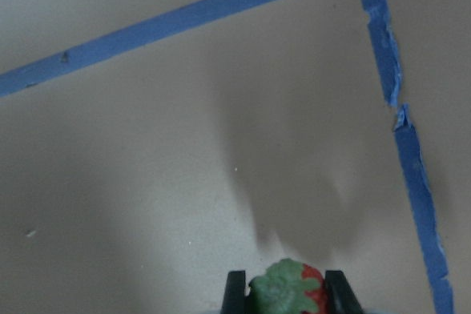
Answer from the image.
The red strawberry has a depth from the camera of 5 inches.
